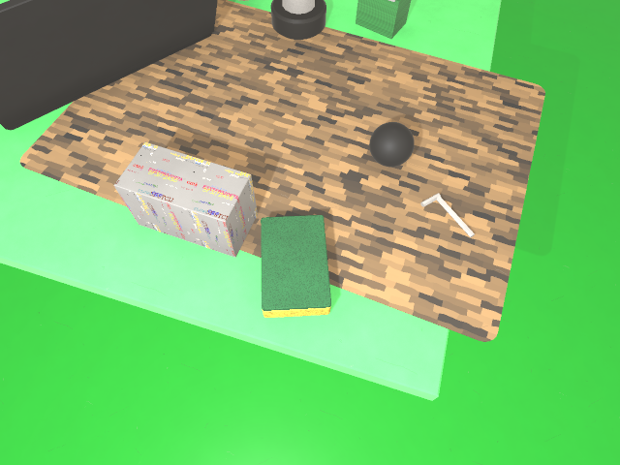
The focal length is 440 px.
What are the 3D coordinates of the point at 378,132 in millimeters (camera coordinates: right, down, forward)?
(85, -125, 549)

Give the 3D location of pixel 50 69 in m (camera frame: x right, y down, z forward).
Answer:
(-0.319, -0.201, 0.544)

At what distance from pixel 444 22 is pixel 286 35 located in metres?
0.266

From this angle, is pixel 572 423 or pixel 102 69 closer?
pixel 102 69

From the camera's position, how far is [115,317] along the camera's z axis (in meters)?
1.248

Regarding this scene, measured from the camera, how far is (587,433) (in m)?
1.115

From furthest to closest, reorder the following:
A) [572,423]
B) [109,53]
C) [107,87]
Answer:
1. [572,423]
2. [107,87]
3. [109,53]

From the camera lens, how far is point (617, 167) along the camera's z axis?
1.541 meters

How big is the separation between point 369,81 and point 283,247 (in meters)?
0.321

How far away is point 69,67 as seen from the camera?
562mm

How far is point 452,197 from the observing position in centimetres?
56.2

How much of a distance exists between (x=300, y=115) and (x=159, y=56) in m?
0.242

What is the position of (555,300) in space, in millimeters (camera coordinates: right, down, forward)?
(718, 200, 1291)

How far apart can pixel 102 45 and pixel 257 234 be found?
317mm

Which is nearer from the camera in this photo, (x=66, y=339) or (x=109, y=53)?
(x=109, y=53)

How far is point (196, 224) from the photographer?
473mm

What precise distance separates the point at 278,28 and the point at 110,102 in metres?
0.281

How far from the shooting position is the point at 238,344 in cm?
121.5

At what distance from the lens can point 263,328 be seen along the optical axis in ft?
1.556

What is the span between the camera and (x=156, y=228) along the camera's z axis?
523 mm

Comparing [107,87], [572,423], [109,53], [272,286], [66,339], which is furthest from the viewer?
[66,339]

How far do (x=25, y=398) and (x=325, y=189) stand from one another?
3.482 feet

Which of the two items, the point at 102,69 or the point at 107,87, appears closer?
the point at 102,69
